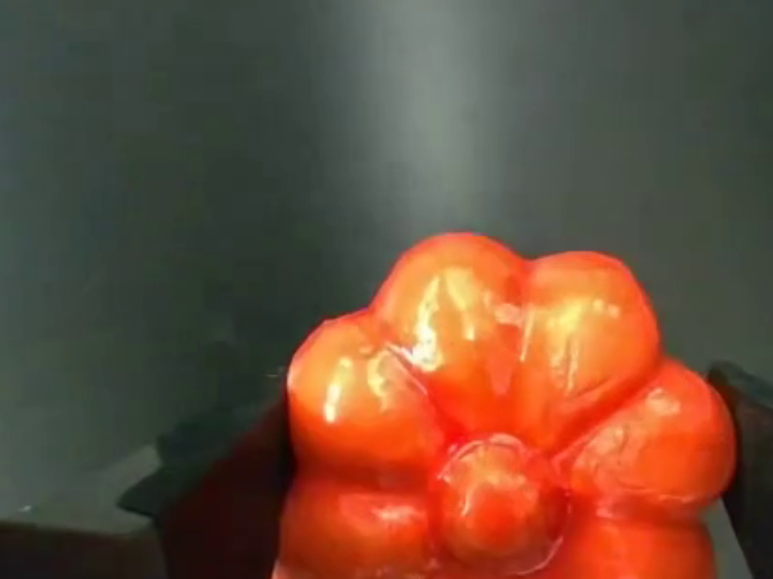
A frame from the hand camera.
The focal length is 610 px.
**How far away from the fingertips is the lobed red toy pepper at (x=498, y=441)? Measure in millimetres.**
25mm.

